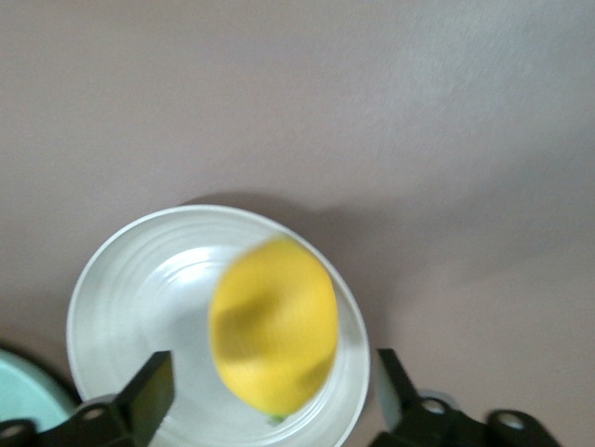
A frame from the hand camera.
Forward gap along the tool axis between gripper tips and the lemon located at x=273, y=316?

16 millimeters

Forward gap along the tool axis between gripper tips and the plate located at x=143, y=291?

90 millimeters

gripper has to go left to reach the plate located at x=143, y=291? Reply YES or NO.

YES

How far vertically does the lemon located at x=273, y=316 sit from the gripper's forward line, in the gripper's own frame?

up: 13 millimeters

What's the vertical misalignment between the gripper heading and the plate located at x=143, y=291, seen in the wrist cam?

up: 3 millimeters

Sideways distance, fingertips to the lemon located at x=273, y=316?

left: 2 millimeters

